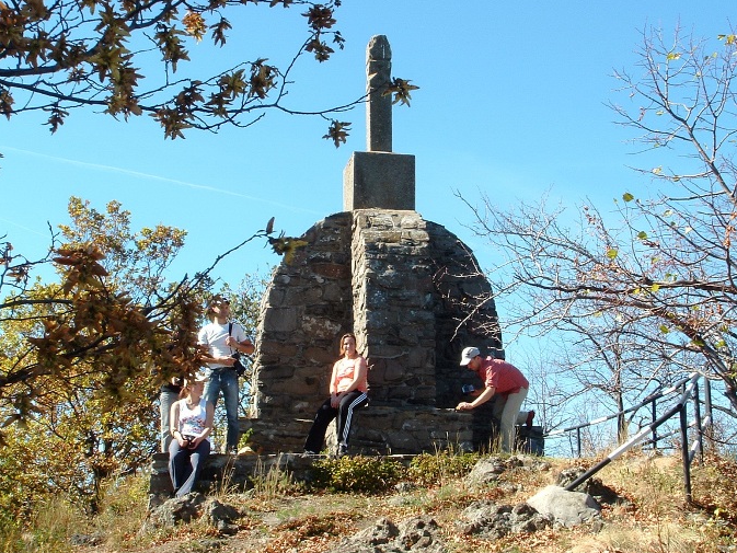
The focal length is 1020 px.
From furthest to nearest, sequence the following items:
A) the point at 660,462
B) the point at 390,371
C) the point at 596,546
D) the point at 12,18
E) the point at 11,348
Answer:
the point at 11,348, the point at 390,371, the point at 660,462, the point at 596,546, the point at 12,18

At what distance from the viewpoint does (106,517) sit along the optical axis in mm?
9755

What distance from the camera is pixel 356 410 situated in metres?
10.7

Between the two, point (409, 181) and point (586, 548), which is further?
point (409, 181)

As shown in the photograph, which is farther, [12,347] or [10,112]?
[12,347]

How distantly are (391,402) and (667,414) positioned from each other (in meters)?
4.20

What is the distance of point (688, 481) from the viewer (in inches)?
311

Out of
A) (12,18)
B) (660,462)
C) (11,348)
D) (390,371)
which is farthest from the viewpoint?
(11,348)

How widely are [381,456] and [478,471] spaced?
1605 mm

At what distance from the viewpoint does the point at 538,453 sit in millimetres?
11578

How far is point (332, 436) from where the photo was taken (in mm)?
11528

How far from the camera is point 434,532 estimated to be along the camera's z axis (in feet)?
25.6

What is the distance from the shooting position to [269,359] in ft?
40.3

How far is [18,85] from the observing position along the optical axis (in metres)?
4.85

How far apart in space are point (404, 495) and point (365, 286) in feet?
10.6

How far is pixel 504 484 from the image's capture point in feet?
29.8

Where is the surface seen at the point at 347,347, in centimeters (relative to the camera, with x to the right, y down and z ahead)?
(-22, 77, 1096)

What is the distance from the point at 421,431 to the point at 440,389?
1321mm

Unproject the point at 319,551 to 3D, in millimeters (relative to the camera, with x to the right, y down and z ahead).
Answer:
(-372, 2072, 7675)

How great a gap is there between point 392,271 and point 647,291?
4674 millimetres

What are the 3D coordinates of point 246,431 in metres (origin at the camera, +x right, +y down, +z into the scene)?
(-1.40, 1.80, 11.77)

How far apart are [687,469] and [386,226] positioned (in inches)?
225

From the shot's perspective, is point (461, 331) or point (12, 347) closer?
point (461, 331)
